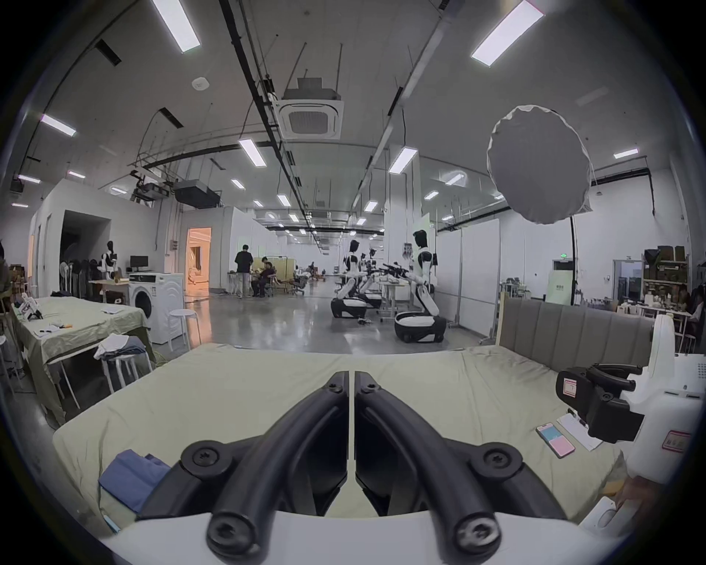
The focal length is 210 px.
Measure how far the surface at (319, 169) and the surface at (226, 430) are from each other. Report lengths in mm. 8714 mm
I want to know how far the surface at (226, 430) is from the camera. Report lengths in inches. 17.0 in
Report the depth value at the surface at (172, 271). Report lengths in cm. 574.1 cm
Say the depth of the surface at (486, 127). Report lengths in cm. 396.1 cm
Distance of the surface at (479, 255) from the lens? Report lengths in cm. 297.7 cm
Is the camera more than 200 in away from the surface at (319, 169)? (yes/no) yes
